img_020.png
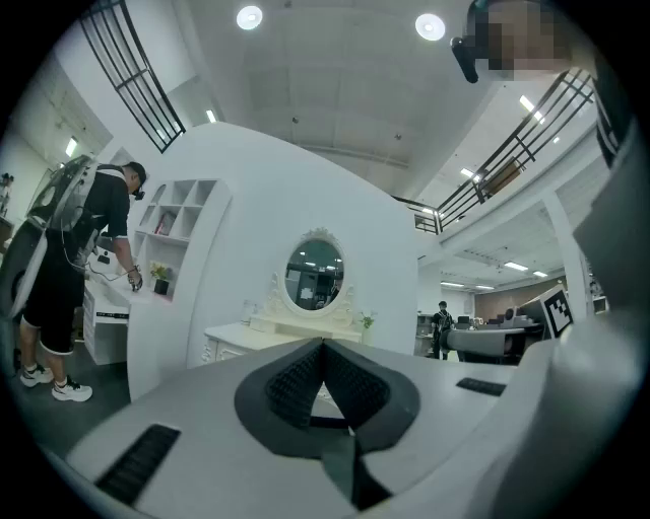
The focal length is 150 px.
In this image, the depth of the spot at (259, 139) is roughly 1.74 m.
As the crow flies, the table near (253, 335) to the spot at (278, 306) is 0.30 m.
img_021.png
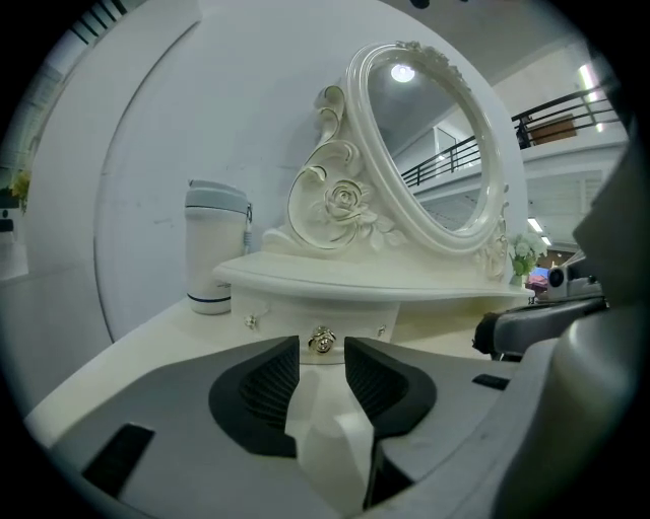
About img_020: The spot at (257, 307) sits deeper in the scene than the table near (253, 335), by 0.27 m.
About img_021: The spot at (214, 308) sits 0.18 m from the camera.
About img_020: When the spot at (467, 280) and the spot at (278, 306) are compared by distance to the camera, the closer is the spot at (278, 306).
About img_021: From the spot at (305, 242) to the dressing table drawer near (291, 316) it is 0.13 m.
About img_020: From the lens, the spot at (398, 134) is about 3.62 m away.
